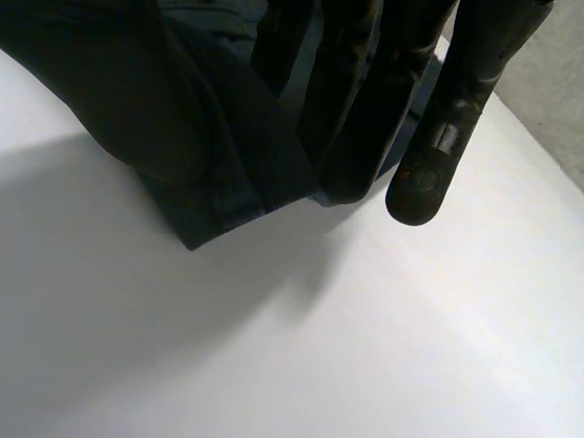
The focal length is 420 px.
distance camera the point at (369, 288)
Measure in millimetres.
Roughly 187mm from the viewpoint.
In this image, is the point at (7, 330) over 220mm away from the camera? Answer yes or no.
No.
I need to know if the point at (560, 45) is closer than 1000mm to the camera. Answer yes or no.
Yes.
Please report the distance between the lens and the point at (499, 113). Measure in millimetres.
Estimated at 560mm.
Between the point at (537, 122) and the point at (108, 353), which is nearer the lens?
The point at (108, 353) sits closer.
